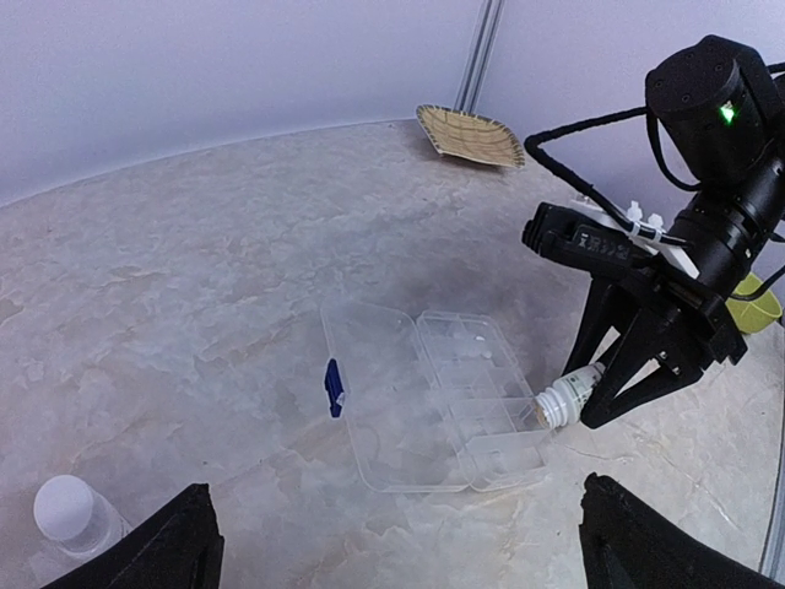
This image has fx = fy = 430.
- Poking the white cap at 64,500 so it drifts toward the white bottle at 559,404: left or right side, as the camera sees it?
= left
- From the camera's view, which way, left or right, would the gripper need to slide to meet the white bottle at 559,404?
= right
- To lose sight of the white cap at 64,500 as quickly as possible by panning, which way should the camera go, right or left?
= right
